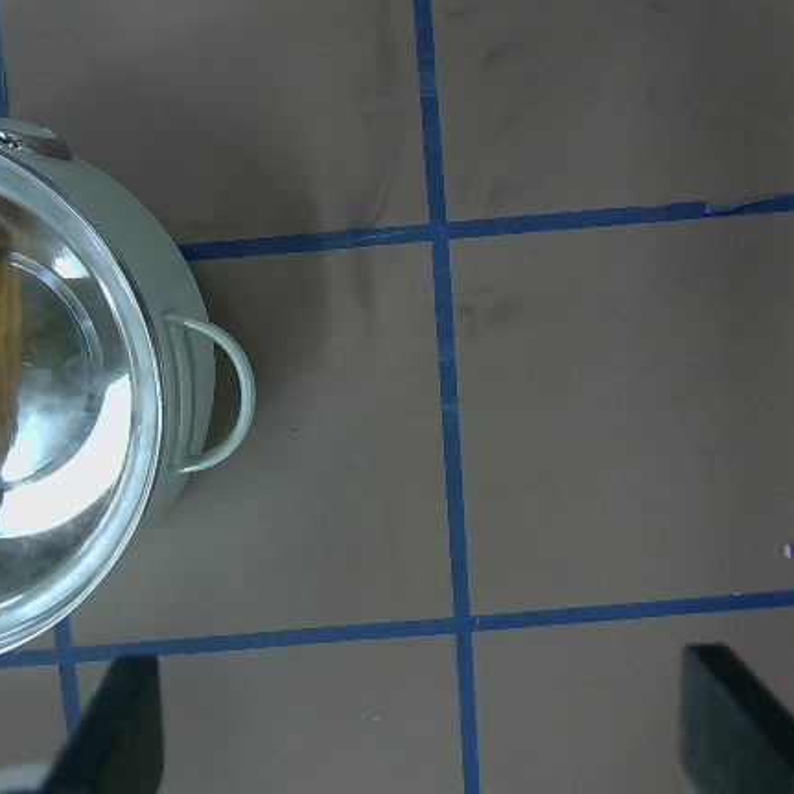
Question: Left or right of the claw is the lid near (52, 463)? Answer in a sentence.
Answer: The lateral correction needed for the lid near (52, 463) is to the left.

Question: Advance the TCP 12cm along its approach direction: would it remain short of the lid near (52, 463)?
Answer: Yes.

